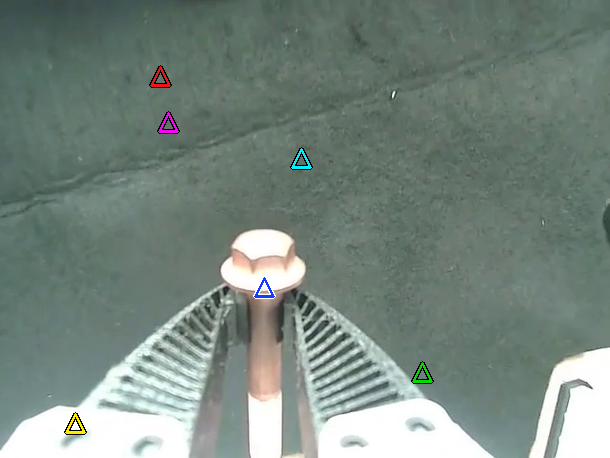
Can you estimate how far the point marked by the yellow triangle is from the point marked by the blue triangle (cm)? 5.5 cm.
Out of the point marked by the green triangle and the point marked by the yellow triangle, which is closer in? The point marked by the yellow triangle.
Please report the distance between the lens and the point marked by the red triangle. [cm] 28.7 cm.
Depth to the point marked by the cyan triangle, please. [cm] 28.4 cm.
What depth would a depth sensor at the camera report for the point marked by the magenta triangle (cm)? 28.4 cm.
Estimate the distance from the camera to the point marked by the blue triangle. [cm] 11.8 cm.
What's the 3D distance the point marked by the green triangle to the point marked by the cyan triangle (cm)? 15.7 cm.
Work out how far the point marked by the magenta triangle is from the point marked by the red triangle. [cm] 3.2 cm.
